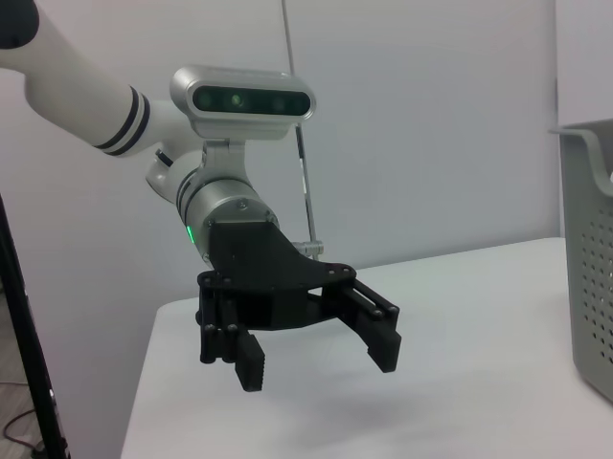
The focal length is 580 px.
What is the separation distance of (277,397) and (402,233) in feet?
1.35

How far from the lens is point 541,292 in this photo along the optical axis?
64.8 centimetres

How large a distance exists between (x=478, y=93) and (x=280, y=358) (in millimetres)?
480

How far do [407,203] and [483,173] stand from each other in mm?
118

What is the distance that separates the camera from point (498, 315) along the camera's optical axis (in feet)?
1.98

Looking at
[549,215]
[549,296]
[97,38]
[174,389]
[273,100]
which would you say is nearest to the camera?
[273,100]

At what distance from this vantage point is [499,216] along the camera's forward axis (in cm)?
86.3

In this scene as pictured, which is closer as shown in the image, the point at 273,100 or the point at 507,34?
the point at 273,100

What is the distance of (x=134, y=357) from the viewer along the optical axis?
0.84m

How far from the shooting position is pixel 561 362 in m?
0.49

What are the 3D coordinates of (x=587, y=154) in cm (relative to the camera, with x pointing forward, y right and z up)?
(37.7, 17.7, 5.0)

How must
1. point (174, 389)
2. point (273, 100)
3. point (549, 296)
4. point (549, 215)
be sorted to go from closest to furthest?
point (273, 100), point (174, 389), point (549, 296), point (549, 215)

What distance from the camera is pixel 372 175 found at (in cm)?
82.6

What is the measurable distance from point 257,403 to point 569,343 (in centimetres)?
28.0

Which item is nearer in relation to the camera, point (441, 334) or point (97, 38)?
point (441, 334)

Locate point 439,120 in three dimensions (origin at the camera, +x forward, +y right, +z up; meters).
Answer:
(0.819, 0.178, 0.158)

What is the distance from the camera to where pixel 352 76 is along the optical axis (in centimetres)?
79.1

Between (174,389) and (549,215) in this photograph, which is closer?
(174,389)

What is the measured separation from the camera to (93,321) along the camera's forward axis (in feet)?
2.70

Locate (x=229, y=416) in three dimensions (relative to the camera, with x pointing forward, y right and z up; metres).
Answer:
(0.481, -0.068, -0.152)

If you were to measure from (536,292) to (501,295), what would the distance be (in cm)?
3.8

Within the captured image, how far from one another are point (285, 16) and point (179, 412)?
0.52 metres

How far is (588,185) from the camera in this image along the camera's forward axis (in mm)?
383
